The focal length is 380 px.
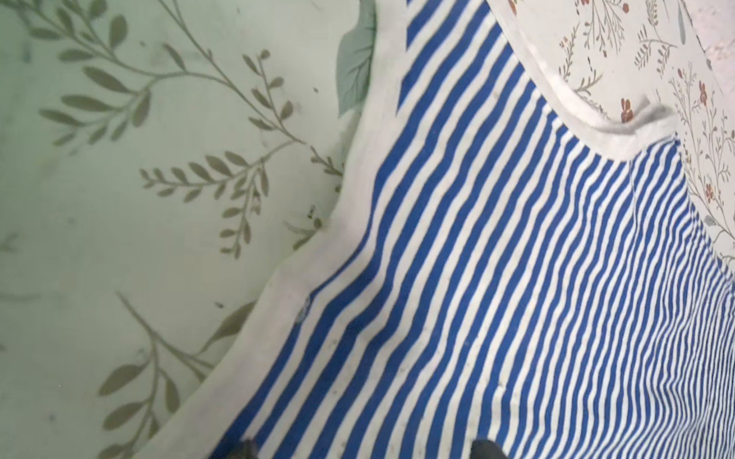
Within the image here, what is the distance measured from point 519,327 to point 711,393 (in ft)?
0.73

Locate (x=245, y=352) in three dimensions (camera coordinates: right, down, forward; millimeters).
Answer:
(-31, 30, 96)

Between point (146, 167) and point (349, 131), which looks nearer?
point (146, 167)

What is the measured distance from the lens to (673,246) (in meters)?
0.24

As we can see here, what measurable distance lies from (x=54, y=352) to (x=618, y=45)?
286 mm

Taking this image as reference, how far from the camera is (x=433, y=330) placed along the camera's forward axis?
0.426ft

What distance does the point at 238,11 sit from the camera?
0.10 metres

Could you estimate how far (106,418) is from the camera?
80mm

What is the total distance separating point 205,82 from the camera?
98mm

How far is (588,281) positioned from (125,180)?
0.20 m

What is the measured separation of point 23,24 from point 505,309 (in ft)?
0.53

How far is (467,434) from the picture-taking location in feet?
0.44

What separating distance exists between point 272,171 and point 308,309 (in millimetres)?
37

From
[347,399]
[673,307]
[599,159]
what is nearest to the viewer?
[347,399]

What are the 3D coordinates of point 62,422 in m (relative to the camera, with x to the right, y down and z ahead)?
(-0.062, 0.037, 0.076)

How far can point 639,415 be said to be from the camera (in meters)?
0.20

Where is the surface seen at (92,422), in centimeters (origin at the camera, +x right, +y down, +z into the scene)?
(-5.8, 3.8, 7.9)

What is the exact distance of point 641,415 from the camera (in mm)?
205

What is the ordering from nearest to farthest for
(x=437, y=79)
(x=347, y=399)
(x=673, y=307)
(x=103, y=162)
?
(x=103, y=162) < (x=347, y=399) < (x=437, y=79) < (x=673, y=307)

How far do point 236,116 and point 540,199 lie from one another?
0.13 m

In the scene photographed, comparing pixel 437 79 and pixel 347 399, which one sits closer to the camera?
pixel 347 399

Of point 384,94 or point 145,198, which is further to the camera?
point 384,94

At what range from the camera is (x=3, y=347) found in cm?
7.3
